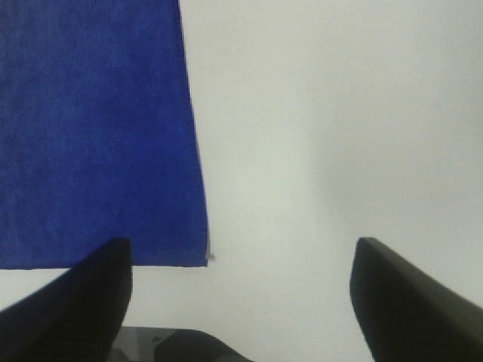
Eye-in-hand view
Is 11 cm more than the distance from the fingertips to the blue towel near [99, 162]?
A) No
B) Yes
A
